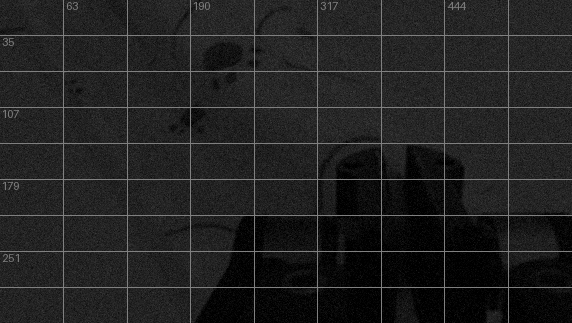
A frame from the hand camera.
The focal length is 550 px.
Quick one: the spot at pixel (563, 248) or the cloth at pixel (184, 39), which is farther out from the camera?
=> The cloth at pixel (184, 39).
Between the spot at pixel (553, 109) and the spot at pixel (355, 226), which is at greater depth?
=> The spot at pixel (553, 109).
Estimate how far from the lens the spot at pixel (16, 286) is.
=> 7.3 in.
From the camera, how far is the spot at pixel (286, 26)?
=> 7.2 in.
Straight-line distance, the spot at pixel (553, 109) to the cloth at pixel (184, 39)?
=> 4.4 in.
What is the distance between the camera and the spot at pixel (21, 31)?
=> 10.8 in.
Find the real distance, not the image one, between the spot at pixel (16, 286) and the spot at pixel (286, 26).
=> 4.9 in.
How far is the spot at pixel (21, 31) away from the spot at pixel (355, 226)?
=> 9.7 in.
